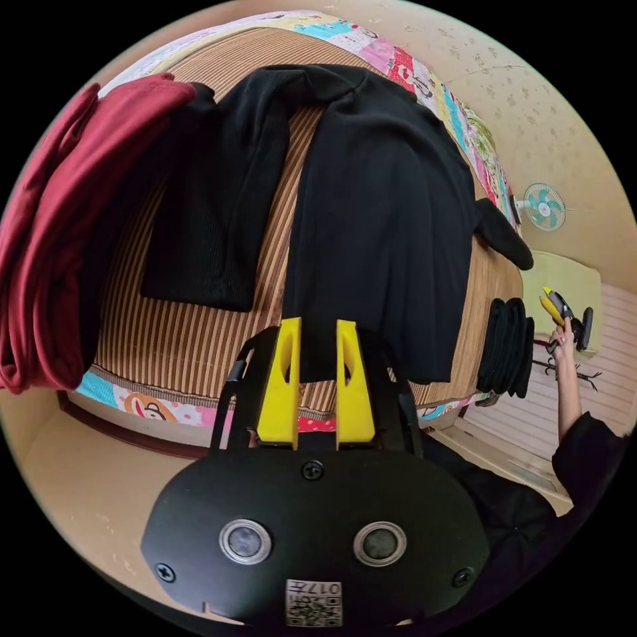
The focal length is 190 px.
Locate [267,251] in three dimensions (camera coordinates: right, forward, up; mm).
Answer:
(-59, 195, 81)

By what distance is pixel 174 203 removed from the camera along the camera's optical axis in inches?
5.09

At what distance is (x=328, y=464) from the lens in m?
0.047

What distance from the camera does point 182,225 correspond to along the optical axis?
138 mm

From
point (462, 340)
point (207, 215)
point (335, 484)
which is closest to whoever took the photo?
point (335, 484)

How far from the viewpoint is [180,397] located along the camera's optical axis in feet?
0.568

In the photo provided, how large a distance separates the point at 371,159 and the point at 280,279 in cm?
22.6

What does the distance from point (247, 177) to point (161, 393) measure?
0.265 m

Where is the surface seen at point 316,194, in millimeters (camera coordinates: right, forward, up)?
(-5, 193, 155)

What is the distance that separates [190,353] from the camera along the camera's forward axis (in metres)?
0.177

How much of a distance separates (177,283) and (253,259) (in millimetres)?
80

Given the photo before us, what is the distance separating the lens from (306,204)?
0.618 ft

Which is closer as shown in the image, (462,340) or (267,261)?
(267,261)

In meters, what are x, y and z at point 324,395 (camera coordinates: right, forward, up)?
(0.005, 0.245, -0.096)

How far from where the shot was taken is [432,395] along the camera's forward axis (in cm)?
37.7

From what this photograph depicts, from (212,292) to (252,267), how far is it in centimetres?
4.8

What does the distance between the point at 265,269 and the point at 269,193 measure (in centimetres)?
8.8

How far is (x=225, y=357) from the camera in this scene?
0.626ft

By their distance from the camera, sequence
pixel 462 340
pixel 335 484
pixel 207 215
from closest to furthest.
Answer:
pixel 335 484 → pixel 207 215 → pixel 462 340

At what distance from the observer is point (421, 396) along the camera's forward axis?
35.2cm

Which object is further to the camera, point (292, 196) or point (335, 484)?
point (292, 196)

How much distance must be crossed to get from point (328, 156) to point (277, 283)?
0.186m

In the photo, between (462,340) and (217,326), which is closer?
(217,326)
